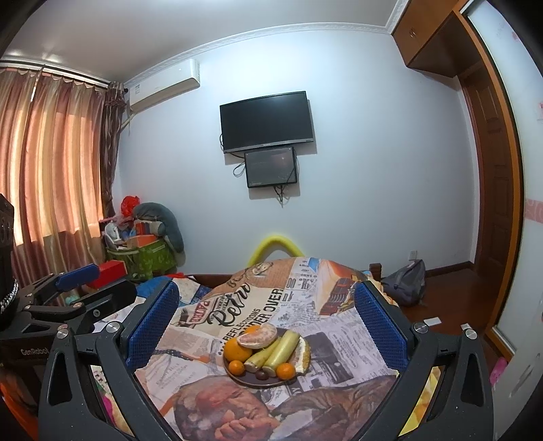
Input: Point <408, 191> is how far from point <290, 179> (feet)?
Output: My estimate is 3.4 feet.
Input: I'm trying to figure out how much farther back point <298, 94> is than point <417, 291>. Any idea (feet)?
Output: It's 0.8 feet deeper.
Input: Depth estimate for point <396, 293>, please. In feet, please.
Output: Maybe 4.2 feet.
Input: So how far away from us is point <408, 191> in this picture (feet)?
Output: Roughly 4.9 feet from the viewpoint.
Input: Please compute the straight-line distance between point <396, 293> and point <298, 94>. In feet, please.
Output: Around 5.6 feet.
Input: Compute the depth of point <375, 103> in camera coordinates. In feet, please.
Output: 4.5 feet or so.
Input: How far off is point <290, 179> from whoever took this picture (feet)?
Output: About 5.1 feet from the camera.
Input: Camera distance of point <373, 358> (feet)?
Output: I'd say 1.2 feet.
